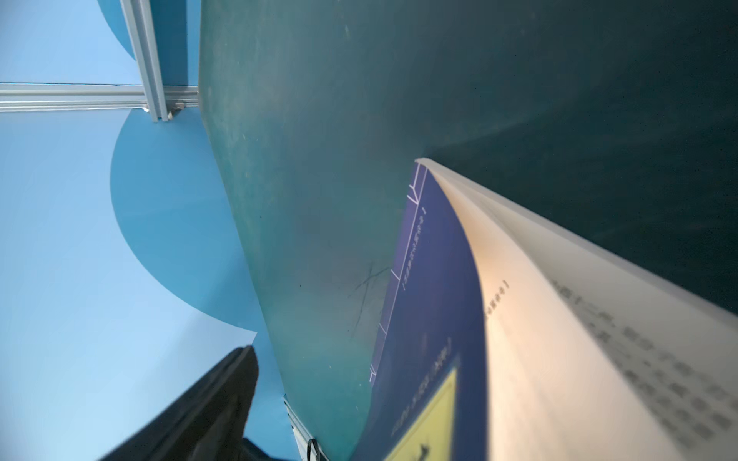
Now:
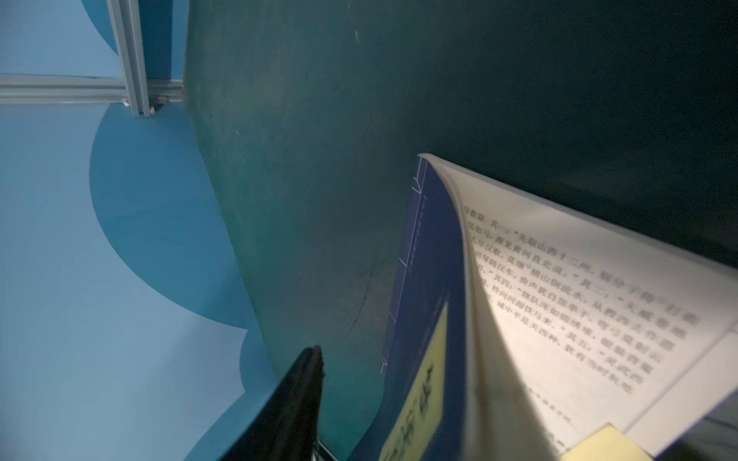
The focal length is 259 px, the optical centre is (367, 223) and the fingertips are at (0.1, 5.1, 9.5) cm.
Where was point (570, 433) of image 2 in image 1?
out of view
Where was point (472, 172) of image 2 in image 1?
[473, 183]
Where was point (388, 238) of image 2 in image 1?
[382, 248]
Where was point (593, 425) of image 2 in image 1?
out of view
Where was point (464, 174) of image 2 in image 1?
[466, 186]
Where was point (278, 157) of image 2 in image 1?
[278, 160]
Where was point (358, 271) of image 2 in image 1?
[354, 280]
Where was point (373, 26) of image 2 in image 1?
[363, 18]
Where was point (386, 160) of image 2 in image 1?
[379, 163]
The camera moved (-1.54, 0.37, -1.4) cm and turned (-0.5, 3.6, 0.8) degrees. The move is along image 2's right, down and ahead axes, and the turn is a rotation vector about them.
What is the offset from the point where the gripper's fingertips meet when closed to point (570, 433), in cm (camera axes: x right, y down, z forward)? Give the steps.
Match in image 1: out of view, so can't triangulate
Estimated depth ~ 12.0 cm
Right of the camera ~ 9.4 cm
Down from the camera ~ 9.1 cm
Offset = (right, down, depth) - fingertips = (9.4, 9.1, 12.0) - (0.1, 5.1, 9.5) = (9.3, 4.0, 2.5) cm
Would closing now pinch that exact spot? no
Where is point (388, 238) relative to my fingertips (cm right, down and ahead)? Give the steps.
Match in image 1: (382, 248)
Lens distortion: small
With the camera's turn undone = (382, 248) rotated by (0.5, -3.6, -0.8) degrees = (366, 246)
Disparity in x = 366 - 388 = -22 px
Pixels from centre = 366 - 367 = -1 px
Depth = (focal length * move right - pixels from centre * move ahead) / disparity = (259 * (-1.54) - (-1) * (-1.4)) / (-22) = (-398.86 - 1.4) / (-22) = -400.26 / (-22) = 18.2 cm
Right of the camera = (x - centre x) * depth / focal length = (388 - 367) * 18.2 / 259 = 1.5 cm
Down from the camera = (y - centre y) * depth / focal length = (238 - 223) * 18.2 / 259 = 1.1 cm
Offset = (right, down, depth) - fingertips = (1.5, 1.1, 18.2) - (0.1, 5.1, 9.5) = (1.4, -4.0, 8.7) cm
Would closing now pinch that exact spot? no
